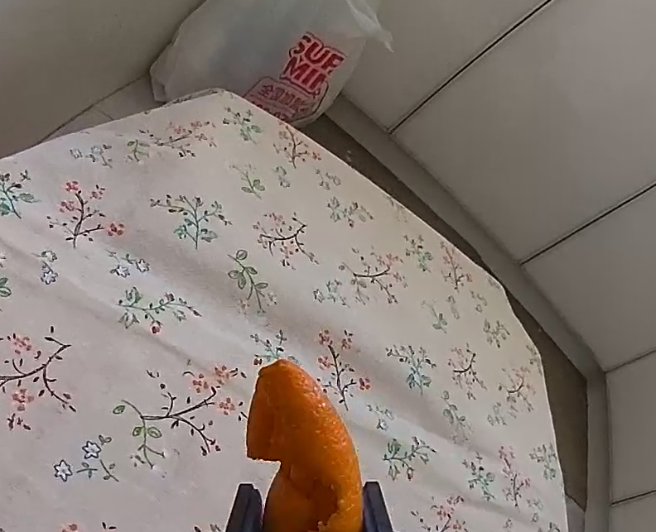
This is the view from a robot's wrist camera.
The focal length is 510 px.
Please give distance of the spot at pixel (624,241) from the white plastic bag at (287,11). A rough figure will do.
About 79cm.

Please give distance of the spot at pixel (209,123) from the spot at pixel (429,495). A rough figure will do.
About 34cm.

Please give distance of the spot at pixel (410,365) from the spot at pixel (365,208). A rough figure will do.
About 15cm.

